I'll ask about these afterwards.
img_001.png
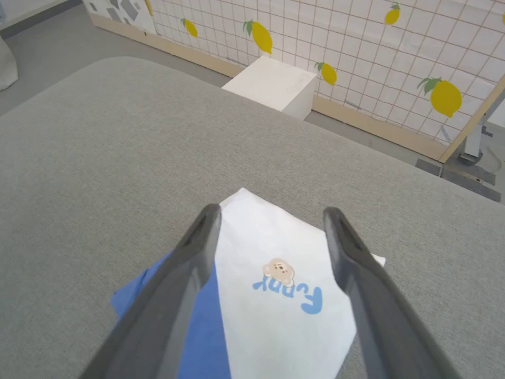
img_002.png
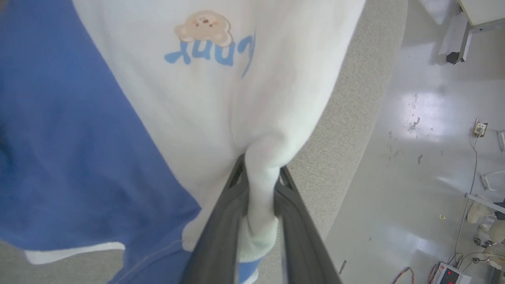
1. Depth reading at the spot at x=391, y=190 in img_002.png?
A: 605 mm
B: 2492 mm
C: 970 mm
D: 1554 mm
C
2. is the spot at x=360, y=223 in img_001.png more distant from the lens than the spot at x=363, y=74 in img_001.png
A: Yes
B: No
B
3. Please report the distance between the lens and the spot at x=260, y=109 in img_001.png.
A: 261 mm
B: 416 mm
B
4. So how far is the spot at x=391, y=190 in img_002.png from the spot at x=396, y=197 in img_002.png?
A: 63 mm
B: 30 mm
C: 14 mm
A
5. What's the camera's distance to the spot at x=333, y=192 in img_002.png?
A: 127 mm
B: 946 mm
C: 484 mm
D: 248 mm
D
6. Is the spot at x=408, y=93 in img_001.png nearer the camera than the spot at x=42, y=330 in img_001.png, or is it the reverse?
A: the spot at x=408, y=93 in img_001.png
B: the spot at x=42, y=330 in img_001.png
B
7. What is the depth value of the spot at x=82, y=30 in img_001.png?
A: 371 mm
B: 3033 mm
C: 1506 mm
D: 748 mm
C
